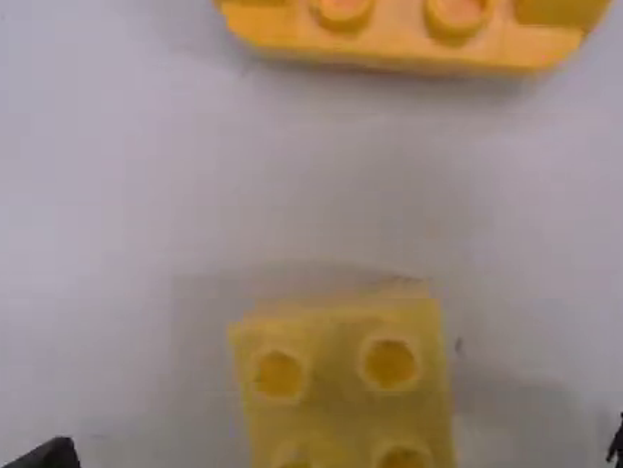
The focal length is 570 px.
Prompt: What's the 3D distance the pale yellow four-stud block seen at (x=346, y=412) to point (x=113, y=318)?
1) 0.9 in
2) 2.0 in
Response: 2) 2.0 in

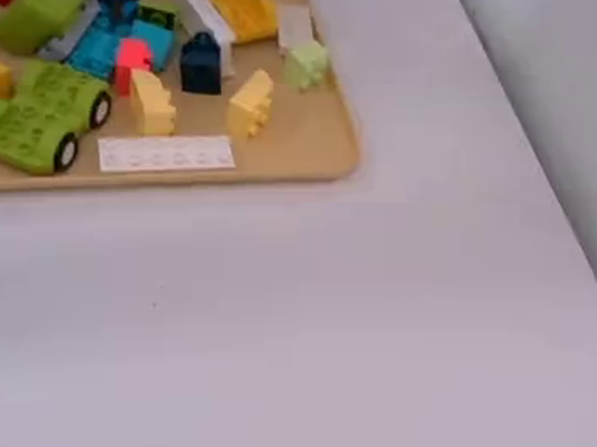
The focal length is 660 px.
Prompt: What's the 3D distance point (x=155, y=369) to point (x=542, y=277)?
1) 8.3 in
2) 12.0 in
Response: 2) 12.0 in

